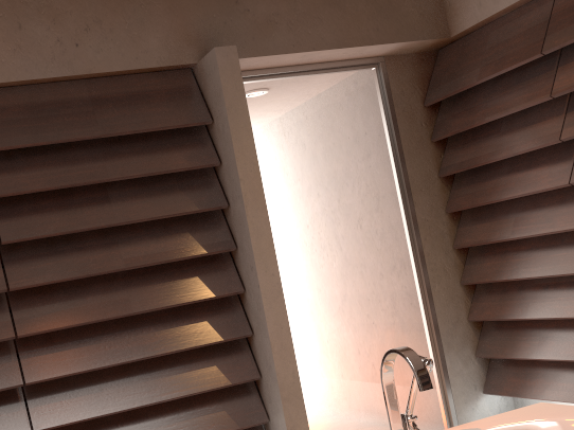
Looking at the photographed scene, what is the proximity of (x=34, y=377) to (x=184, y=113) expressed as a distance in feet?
4.21

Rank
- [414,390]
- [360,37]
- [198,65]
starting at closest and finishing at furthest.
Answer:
[414,390], [198,65], [360,37]

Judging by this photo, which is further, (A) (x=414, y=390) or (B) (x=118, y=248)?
(B) (x=118, y=248)

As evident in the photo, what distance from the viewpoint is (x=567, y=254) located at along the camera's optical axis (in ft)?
13.6

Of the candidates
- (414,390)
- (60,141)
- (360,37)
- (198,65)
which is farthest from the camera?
(360,37)

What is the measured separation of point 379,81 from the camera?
488cm

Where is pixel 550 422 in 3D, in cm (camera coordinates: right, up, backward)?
(70, -55, -254)

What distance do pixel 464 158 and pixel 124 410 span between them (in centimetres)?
209

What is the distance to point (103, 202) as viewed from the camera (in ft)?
13.0

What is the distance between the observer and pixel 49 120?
3906 millimetres

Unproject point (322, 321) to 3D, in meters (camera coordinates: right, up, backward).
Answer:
(0.17, -0.52, -4.60)

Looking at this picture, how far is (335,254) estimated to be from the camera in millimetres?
4674

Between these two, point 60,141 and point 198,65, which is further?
point 198,65

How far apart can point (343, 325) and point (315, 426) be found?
1.65ft

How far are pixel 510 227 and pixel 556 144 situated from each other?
0.48 meters

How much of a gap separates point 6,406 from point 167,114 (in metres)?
1.38

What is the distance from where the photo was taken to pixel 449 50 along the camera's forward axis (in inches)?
192

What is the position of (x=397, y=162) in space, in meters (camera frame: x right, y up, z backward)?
(0.57, 0.27, -4.87)

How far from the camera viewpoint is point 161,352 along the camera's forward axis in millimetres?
3918

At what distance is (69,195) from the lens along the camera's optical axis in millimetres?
3933

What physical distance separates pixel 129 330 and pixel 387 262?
146 centimetres

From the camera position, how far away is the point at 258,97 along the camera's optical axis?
15.2 ft
